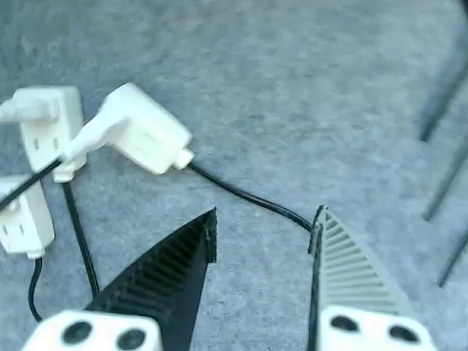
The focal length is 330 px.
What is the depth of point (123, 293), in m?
0.087
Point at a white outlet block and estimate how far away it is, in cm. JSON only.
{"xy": [46, 138], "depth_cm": 18.4}
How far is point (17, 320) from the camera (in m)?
0.261
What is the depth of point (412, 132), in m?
0.191
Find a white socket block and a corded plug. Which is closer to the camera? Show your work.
White socket block: at (26, 228), depth ≈ 20.8 cm
Corded plug: at (132, 123), depth ≈ 17.8 cm
Compare the depths: 17.8 < 20.8
Answer: corded plug
